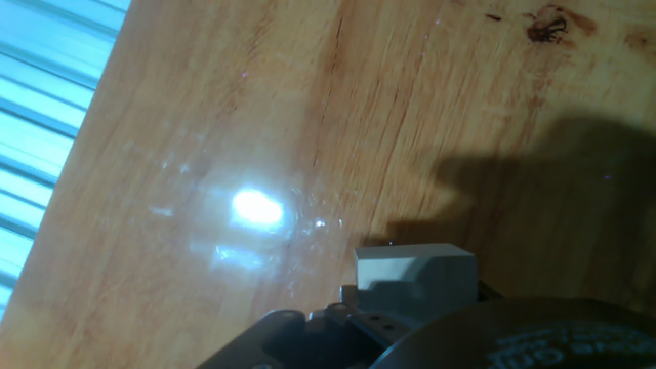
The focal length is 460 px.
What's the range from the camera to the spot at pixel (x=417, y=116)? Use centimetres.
39.3
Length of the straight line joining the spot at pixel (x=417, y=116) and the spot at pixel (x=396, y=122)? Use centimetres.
1.9
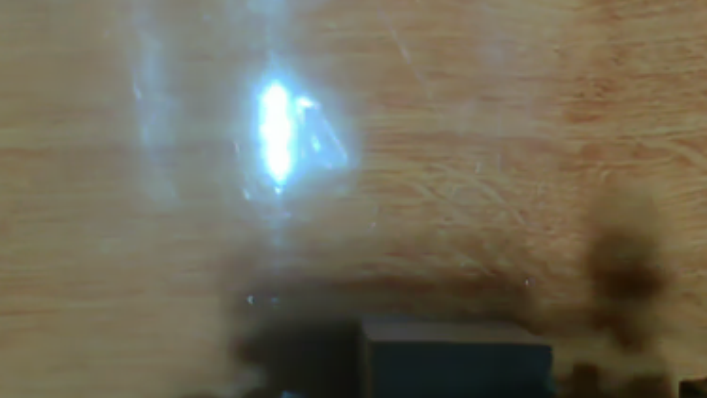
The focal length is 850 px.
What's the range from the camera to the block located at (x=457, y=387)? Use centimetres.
22.5
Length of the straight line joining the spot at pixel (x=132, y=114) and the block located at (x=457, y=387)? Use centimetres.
13.2
